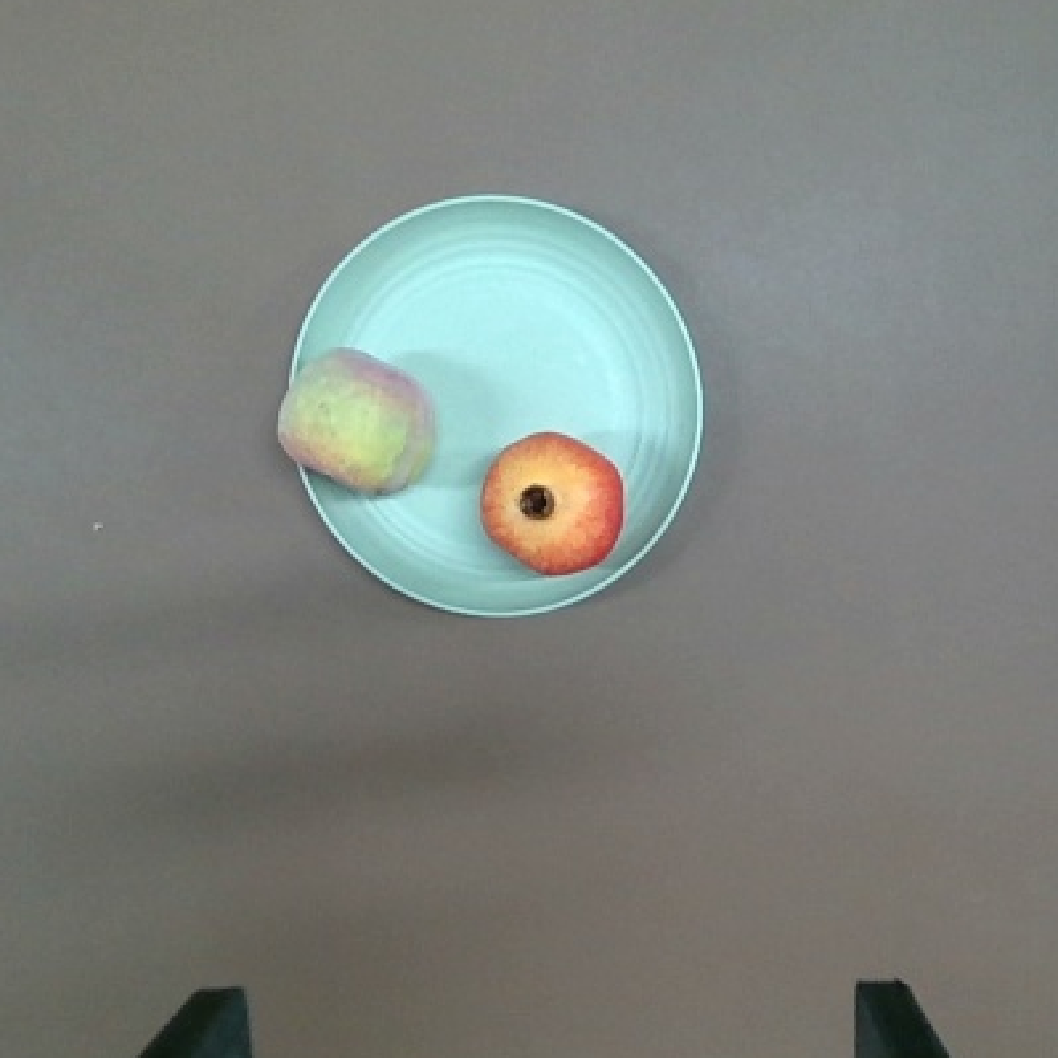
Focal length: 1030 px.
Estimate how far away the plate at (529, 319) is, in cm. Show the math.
Actual size ≈ 22.3 cm
Opposite edges: (497, 197), (497, 616)
Size in the image = 616 − 197 = 419 px
Depth = focal length × actual size / size in the image = 1030 × 22.3 / 419 = 54.8 cm
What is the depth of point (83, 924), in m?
0.632
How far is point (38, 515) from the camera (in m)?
0.582
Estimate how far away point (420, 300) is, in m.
0.556
